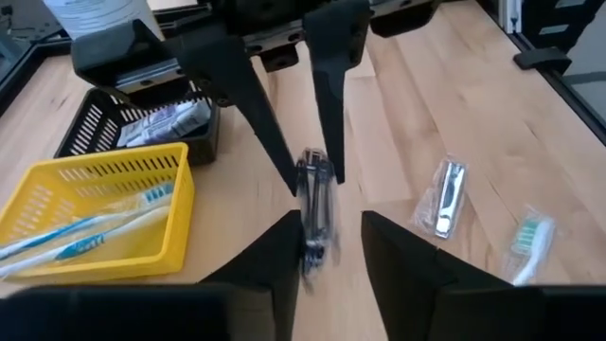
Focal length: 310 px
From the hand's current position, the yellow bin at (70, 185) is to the left.
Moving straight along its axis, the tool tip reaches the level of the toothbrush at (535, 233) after eleven centimetres.
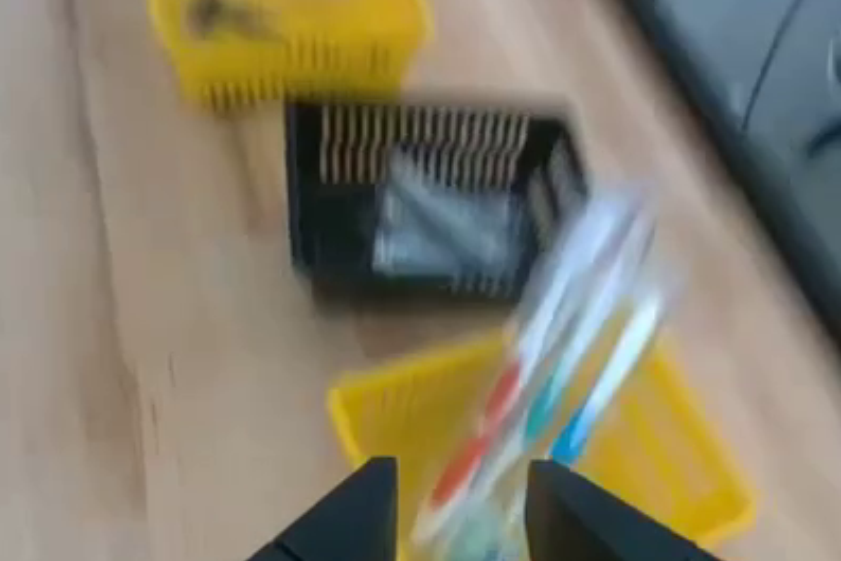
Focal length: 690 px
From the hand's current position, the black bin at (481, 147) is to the right.
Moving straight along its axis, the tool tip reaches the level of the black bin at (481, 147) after thirty-one centimetres.
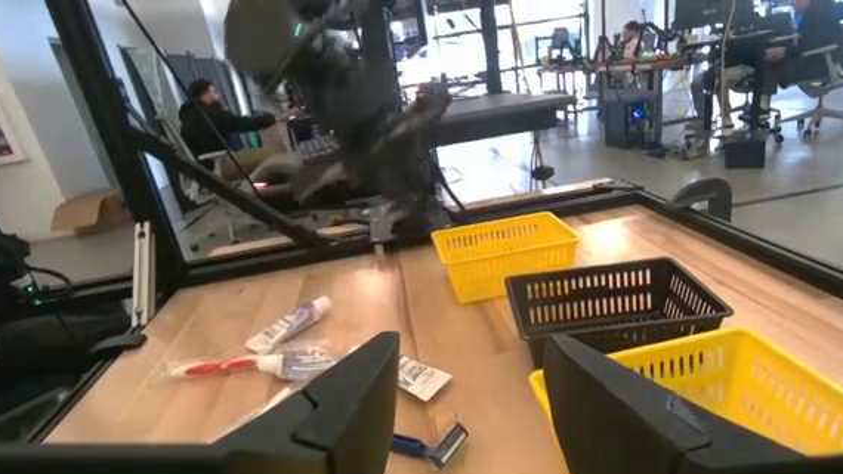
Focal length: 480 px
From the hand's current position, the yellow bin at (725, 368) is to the right.
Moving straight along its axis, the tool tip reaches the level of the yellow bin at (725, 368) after eighteen centimetres.
